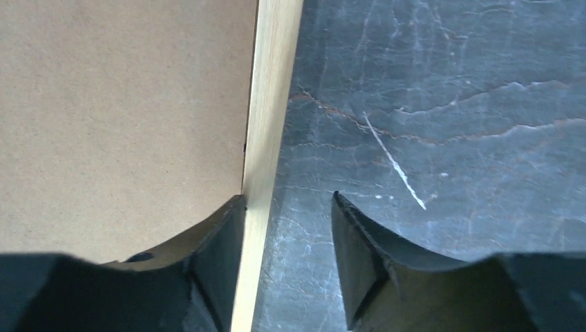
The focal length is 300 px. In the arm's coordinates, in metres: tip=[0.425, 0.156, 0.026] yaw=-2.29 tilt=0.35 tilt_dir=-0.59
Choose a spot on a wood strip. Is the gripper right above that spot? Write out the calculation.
Wood strip: at (263, 141)
Going straight down, the gripper lands at: (290, 182)
Error right in the picture ≈ -0.012 m
Error up in the picture ≈ 0.028 m
Picture right, in the arm's axes = (cos(yaw), sin(yaw)) = (cos(-2.29), sin(-2.29)) = (-0.659, -0.752)
Picture up, in the arm's axes = (-sin(yaw), cos(yaw)) = (0.752, -0.659)
Move = error right × picture right + error up × picture up = -0.012 × (-0.659, -0.752) + 0.028 × (0.752, -0.659) = (0.029, -0.009) m
Target = tip + move = (0.425, 0.156) + (0.029, -0.009) = (0.454, 0.147) m
Distance to move = √(0.029² + (-0.009)²) = 0.030 m
Lined up (within 0.02 m)? 0.030 ≥ 0.02, so no
